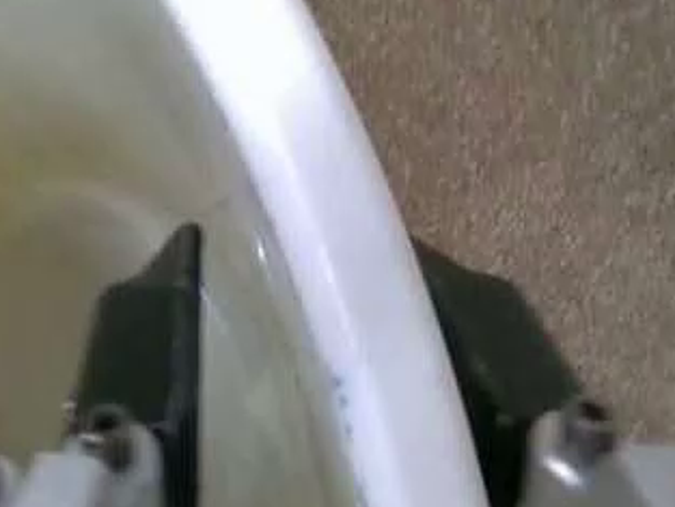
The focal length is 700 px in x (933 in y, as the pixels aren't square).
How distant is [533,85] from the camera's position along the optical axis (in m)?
0.343

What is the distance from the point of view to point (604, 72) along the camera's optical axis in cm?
34.4

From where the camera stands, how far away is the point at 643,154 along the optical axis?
343 mm

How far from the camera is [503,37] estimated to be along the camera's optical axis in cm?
34.4

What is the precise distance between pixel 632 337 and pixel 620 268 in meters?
0.024

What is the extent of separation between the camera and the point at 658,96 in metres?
0.344

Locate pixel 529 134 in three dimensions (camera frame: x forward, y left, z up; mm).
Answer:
(343, -85, 41)

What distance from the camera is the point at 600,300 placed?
13.39 inches

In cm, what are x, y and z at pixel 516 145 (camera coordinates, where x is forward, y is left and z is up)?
(34.2, -7.9, 3.7)

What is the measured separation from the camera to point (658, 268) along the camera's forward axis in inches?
13.44

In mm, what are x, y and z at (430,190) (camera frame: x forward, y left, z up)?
(341, -41, 22)

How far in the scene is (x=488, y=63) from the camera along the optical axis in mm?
343

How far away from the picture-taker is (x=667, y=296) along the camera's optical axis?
34.1cm
